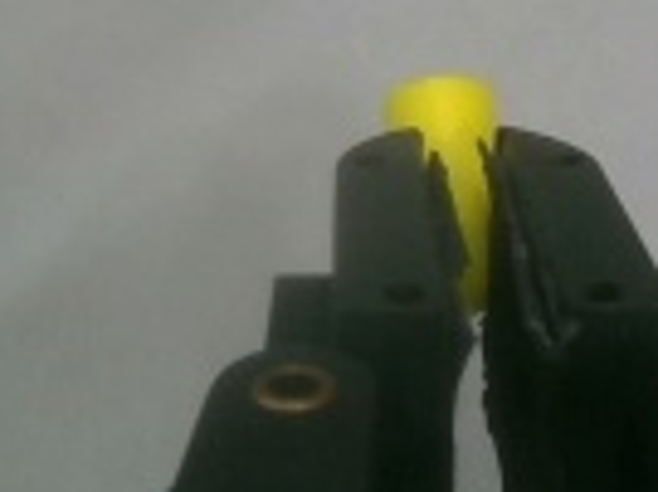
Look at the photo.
How far is the spot at (348, 41) from me, looking through this camera?
a. 29.1 cm
b. 15.5 cm
=> b.
How far is the spot at (270, 275) from me, looking through this camera?
a. 21.6 cm
b. 13.6 cm
c. 8.6 cm
=> b.
How far is the spot at (392, 353) from me, looking through this camera?
a. 7.6 cm
b. 4.0 cm
=> a.
How far is the spot at (533, 484) from me, looking through this camera?
a. 8.0 cm
b. 15.8 cm
c. 4.1 cm
=> a.
How far is the spot at (148, 319) from me, looking through this camera?
a. 23.0 cm
b. 13.0 cm
c. 7.4 cm
=> b.
How far is the spot at (95, 474) from me, looking through this camera?
a. 8.1 cm
b. 12.1 cm
c. 5.5 cm
=> b.
At what distance from the camera does the spot at (528, 401) appear?
a. 7.8 cm
b. 11.8 cm
=> a.
